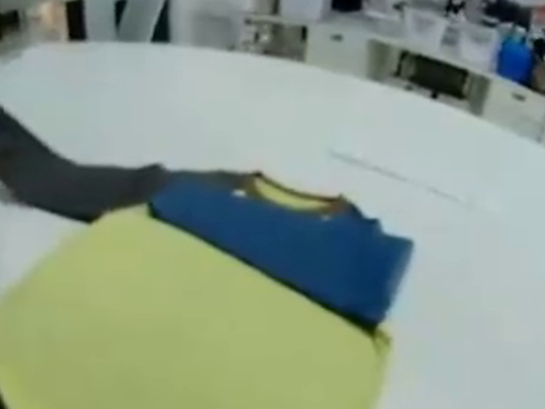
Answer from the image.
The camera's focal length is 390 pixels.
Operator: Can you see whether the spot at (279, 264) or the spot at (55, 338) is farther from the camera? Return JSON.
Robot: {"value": "spot at (279, 264)"}
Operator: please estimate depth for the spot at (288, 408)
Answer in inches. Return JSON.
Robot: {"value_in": 10.6}
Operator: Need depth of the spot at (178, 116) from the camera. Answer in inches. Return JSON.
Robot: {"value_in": 29.5}
